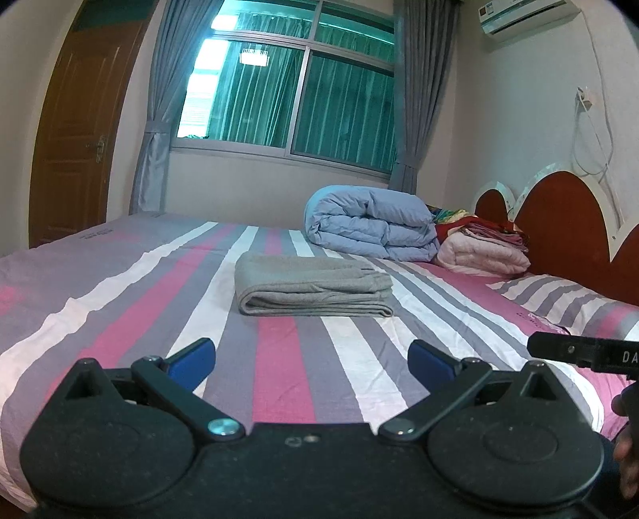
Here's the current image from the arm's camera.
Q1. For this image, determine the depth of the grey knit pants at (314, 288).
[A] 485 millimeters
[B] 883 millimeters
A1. A

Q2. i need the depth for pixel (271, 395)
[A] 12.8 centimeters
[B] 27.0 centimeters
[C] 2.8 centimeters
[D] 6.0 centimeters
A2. B

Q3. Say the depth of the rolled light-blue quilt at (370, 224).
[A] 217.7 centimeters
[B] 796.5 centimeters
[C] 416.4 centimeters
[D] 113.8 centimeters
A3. D

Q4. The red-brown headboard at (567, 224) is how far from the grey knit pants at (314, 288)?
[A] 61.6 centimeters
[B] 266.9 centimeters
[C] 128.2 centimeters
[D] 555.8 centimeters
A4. C

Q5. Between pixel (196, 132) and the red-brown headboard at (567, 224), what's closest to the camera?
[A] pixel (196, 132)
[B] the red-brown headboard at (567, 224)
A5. B

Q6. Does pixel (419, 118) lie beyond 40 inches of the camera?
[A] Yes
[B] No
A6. A

